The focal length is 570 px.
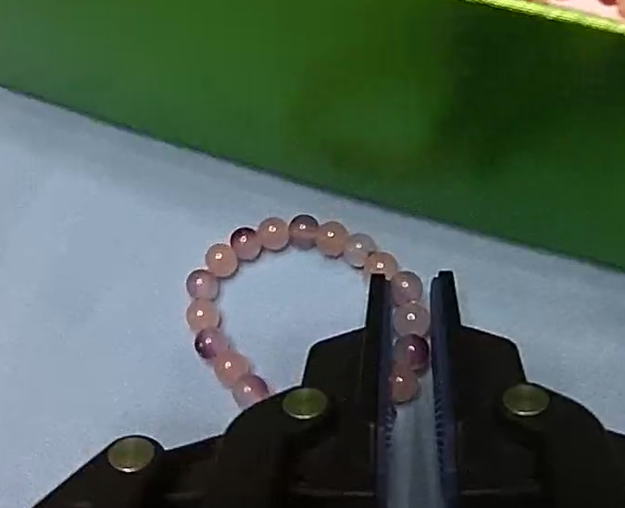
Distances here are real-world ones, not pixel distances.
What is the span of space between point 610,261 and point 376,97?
7.0 cm

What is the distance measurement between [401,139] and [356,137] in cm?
1.1

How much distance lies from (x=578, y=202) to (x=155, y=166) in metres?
0.116

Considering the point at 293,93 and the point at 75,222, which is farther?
the point at 75,222

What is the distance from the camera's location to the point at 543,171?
10.2 cm

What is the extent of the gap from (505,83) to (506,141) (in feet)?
0.052

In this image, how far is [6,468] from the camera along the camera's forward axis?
0.130 m

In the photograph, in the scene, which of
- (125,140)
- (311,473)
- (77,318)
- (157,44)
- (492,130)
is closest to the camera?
(311,473)

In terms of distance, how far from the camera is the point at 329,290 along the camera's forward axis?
13.7 cm

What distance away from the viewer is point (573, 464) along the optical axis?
0.217 ft

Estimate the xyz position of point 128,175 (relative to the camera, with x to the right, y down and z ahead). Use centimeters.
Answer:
(-5.5, -2.1, 16.3)

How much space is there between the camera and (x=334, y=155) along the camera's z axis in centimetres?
12.9

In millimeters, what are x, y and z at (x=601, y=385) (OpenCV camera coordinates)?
(64, 32, 116)

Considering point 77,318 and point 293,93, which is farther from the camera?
point 77,318

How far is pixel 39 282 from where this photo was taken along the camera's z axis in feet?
0.497

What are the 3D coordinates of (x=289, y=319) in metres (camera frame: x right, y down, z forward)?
(-0.006, 0.016, 0.136)

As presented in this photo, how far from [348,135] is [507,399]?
6.5cm

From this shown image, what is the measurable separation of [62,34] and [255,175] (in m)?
0.066

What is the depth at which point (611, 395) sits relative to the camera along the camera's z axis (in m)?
0.114

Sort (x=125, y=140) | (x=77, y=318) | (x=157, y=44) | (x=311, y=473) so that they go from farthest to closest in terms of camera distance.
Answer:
1. (x=125, y=140)
2. (x=77, y=318)
3. (x=157, y=44)
4. (x=311, y=473)

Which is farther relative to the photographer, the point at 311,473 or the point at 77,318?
the point at 77,318

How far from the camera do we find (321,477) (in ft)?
0.240

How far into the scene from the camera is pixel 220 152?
0.506 ft
